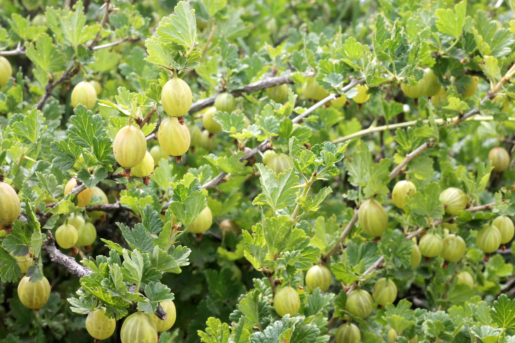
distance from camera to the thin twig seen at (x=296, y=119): 0.406 meters
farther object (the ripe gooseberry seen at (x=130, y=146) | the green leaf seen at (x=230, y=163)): The green leaf
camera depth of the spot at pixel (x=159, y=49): 0.303 meters
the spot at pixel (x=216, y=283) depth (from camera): 0.439 meters
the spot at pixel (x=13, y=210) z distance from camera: 0.326 meters
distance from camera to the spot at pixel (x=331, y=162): 0.307 meters
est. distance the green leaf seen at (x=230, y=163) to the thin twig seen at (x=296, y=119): 0.054 meters
